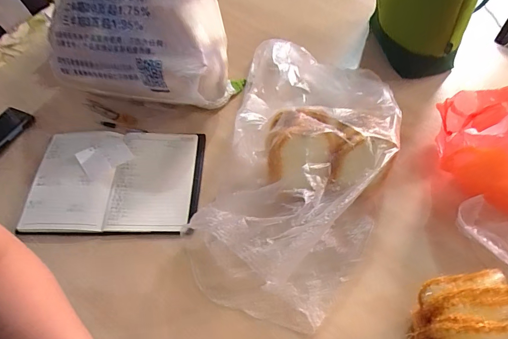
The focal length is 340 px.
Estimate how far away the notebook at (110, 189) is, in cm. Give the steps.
Endpoints: (31, 183), (200, 183)
Physical size ≈ 36.2 cm
Apparent size = 200 − 31 = 169 px
Depth = focal length × physical size ÷ apparent size = 340 × 36.2 ÷ 169 = 72.8 cm
